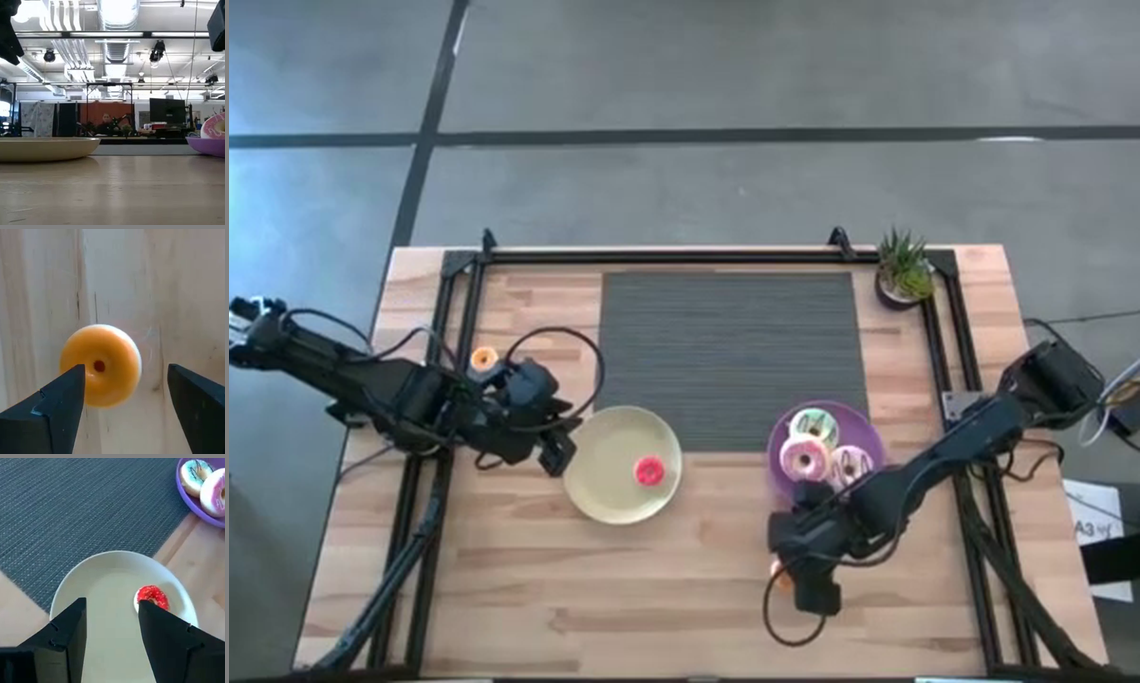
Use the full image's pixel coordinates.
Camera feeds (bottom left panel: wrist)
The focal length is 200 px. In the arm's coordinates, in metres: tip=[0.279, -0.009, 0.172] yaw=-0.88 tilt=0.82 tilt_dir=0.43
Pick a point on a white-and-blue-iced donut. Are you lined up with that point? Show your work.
White-and-blue-iced donut: pixel (196, 470)
Going straight down, the gripper lands at: (70, 642)
Gap right in the image ≈ 0.216 m
Gap up in the image ≈ 0.315 m
Image right, in the arm's axes = (cos(yaw), sin(yaw)) = (cos(-0.88), sin(-0.88)) = (0.637, -0.771)
Image up, in the arm's axes = (-sin(yaw), cos(yaw)) = (0.771, 0.637)
Move = gap right · image right + gap up · image up = 0.216 · (0.637, -0.771) + 0.315 · (0.771, 0.637) = (0.380, 0.034) m
Goal = tip + move = (0.279, -0.009) + (0.380, 0.034) = (0.659, 0.025) m
Distance to move = √(0.380² + 0.034²) = 0.382 m
Lined up (within 0.02 m)? 0.382 ≥ 0.02, so no
